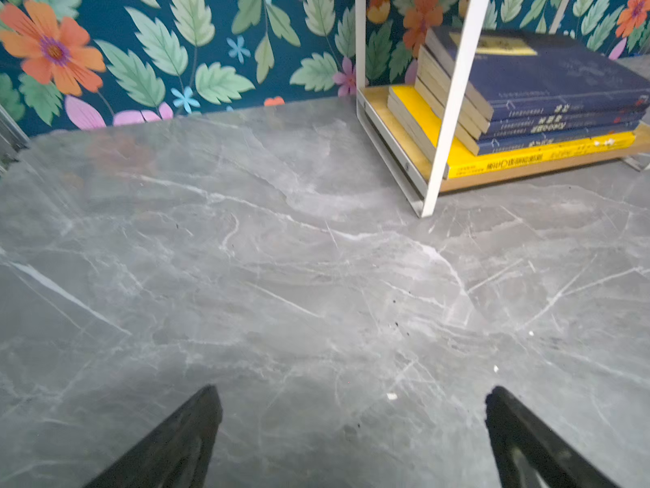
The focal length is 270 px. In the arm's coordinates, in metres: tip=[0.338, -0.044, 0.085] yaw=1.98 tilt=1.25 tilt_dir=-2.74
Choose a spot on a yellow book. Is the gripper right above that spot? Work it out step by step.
Yellow book: at (406, 104)
Spot straight below the gripper: (357, 447)
Gap right in the picture ≈ 0.052 m
Gap up in the picture ≈ 0.264 m
Picture right, in the arm's axes = (cos(yaw), sin(yaw)) = (cos(1.98), sin(1.98)) = (-0.398, 0.917)
Picture up, in the arm's axes = (-sin(yaw), cos(yaw)) = (-0.917, -0.398)
Move = gap right × picture right + gap up × picture up = 0.052 × (-0.398, 0.917) + 0.264 × (-0.917, -0.398) = (-0.263, -0.057) m
Goal = tip + move = (0.338, -0.044) + (-0.263, -0.057) = (0.075, -0.101) m
Length of the move = √((-0.263)² + (-0.057)²) = 0.269 m
Lined up (within 0.02 m)? 0.269 ≥ 0.02, so no
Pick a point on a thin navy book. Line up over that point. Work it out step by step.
Thin navy book: at (490, 146)
Spot straight below the gripper: (357, 447)
Gap right in the picture ≈ 0.116 m
Gap up in the picture ≈ 0.190 m
Picture right, in the arm's axes = (cos(yaw), sin(yaw)) = (cos(1.98), sin(1.98)) = (-0.398, 0.917)
Picture up, in the arm's axes = (-sin(yaw), cos(yaw)) = (-0.917, -0.398)
Move = gap right × picture right + gap up × picture up = 0.116 × (-0.398, 0.917) + 0.190 × (-0.917, -0.398) = (-0.220, 0.031) m
Goal = tip + move = (0.338, -0.044) + (-0.220, 0.031) = (0.118, -0.013) m
Length of the move = √((-0.220)² + 0.031²) = 0.222 m
Already lined up (within 0.02 m)? 0.222 ≥ 0.02, so no
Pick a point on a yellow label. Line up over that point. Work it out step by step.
Yellow label: at (493, 44)
Spot straight below the gripper: (357, 447)
Gap right in the picture ≈ 0.141 m
Gap up in the picture ≈ 0.301 m
Picture right, in the arm's axes = (cos(yaw), sin(yaw)) = (cos(1.98), sin(1.98)) = (-0.398, 0.917)
Picture up, in the arm's axes = (-sin(yaw), cos(yaw)) = (-0.917, -0.398)
Move = gap right × picture right + gap up × picture up = 0.141 × (-0.398, 0.917) + 0.301 × (-0.917, -0.398) = (-0.332, 0.009) m
Goal = tip + move = (0.338, -0.044) + (-0.332, 0.009) = (0.006, -0.035) m
Length of the move = √((-0.332)² + 0.009²) = 0.332 m
Already lined up (within 0.02 m)? 0.332 ≥ 0.02, so no
